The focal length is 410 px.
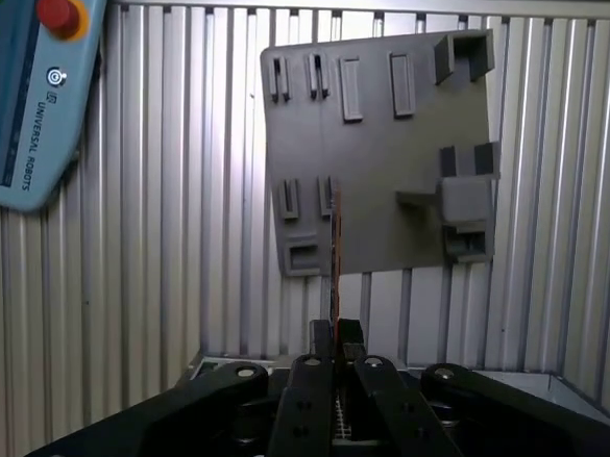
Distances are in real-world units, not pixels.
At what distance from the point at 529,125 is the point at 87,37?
1.332ft

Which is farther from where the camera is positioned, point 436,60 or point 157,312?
point 157,312

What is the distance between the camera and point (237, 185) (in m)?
0.395

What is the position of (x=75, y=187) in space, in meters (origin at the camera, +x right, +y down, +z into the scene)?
(-0.222, -0.039, 0.395)

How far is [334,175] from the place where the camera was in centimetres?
38.6

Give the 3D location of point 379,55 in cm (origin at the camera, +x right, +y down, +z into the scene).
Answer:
(6.8, -15.8, 37.5)

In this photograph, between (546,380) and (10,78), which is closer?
(10,78)

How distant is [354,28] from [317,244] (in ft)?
0.671

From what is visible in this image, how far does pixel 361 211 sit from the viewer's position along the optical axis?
1.279 feet

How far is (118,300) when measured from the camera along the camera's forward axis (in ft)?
1.326

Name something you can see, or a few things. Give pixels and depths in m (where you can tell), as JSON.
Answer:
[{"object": "ram", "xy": [333, 247]}, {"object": "teach pendant", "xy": [15, 87], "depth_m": 0.354}, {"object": "plate", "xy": [385, 180], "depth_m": 0.387}]

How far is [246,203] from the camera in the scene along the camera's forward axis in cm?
39.7

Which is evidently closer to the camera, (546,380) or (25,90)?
(25,90)

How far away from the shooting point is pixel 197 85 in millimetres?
387

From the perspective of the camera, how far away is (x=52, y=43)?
0.345m

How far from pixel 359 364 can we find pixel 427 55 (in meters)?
0.336

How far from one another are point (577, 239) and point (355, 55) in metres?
0.277

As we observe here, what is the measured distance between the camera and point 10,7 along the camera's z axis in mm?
348
